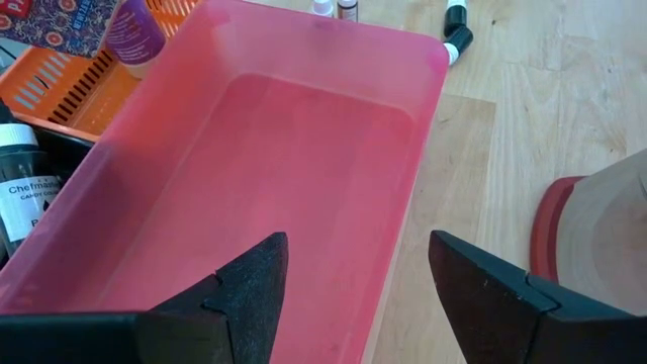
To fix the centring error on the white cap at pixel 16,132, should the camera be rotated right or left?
Left.
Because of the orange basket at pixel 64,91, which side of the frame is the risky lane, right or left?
Left.
